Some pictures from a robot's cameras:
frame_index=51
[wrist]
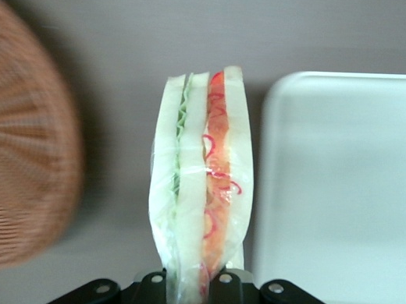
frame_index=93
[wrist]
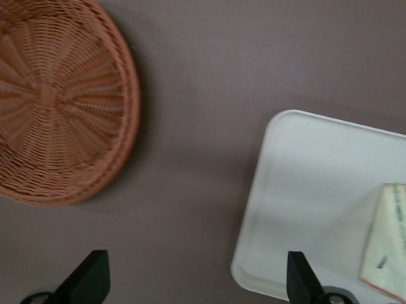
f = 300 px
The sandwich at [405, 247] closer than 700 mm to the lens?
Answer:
yes
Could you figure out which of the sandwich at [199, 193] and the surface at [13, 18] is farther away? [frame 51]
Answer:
the surface at [13, 18]
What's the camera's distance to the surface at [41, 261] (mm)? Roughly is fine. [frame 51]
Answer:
375 mm
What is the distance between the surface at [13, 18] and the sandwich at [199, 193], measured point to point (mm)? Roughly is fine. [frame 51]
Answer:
205 mm
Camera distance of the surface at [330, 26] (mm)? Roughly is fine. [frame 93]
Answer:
365 mm
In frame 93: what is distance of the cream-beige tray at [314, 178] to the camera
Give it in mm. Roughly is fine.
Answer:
396 mm
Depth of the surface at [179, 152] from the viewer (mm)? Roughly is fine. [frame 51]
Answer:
141 mm
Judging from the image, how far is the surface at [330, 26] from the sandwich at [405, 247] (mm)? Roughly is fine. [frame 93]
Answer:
277 mm
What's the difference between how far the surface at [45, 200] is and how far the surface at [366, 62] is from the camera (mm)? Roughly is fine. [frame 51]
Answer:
77 mm
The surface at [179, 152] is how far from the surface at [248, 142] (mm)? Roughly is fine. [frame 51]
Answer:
33 mm
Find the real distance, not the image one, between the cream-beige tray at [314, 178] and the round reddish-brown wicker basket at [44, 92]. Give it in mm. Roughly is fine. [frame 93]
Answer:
391 mm
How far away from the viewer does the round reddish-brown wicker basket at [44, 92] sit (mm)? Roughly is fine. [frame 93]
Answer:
440 mm
